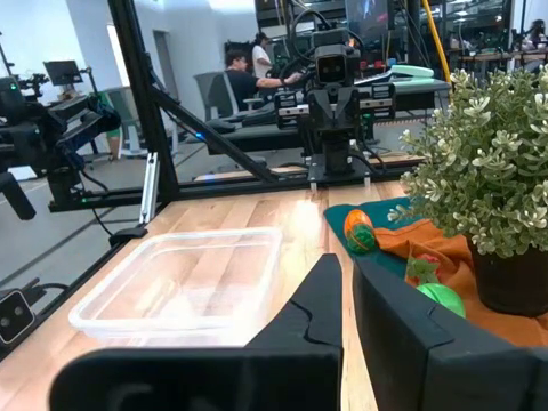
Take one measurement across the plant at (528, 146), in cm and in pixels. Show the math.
True size: about 12.7 cm
Endpoints: (526, 72), (531, 245)
Size in pixels = sqrt((531 - 526)^2 + (245 - 72)^2) = 173 px
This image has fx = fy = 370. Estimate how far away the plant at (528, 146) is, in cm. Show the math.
Distance from the camera = focal length * true size / size in pixels = 370 * 12.7 / 173 = 27.2 cm
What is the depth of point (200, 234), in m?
0.442
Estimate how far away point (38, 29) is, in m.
3.645
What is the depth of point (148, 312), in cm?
42.0
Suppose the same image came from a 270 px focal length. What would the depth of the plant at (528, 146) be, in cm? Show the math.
Distance from the camera = focal length * true size / size in pixels = 270 * 12.7 / 173 = 19.8 cm
